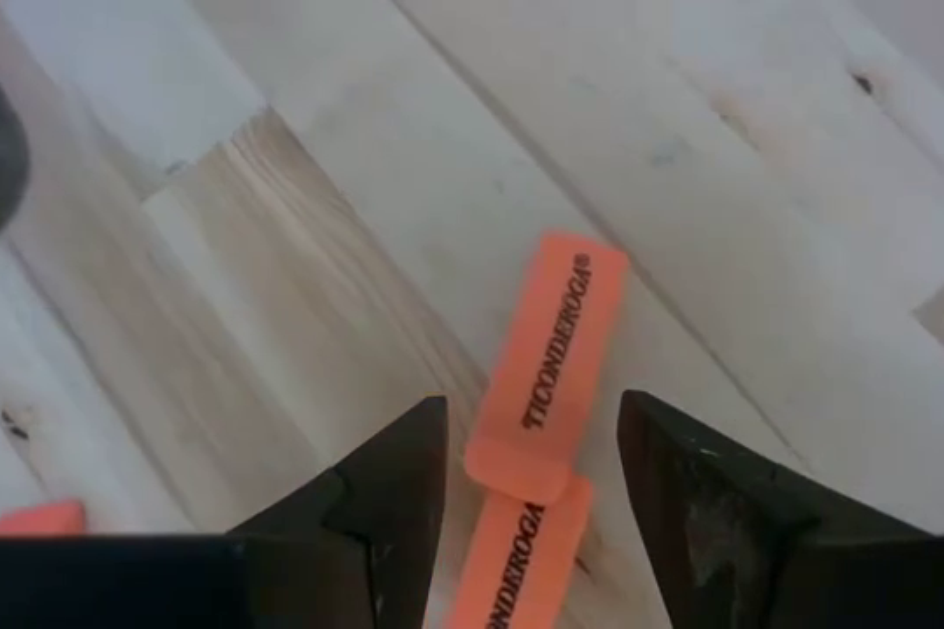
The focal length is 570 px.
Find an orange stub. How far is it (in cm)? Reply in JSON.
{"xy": [541, 395], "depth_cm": 11.6}
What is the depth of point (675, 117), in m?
0.143
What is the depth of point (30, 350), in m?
0.144
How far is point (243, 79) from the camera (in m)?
0.153
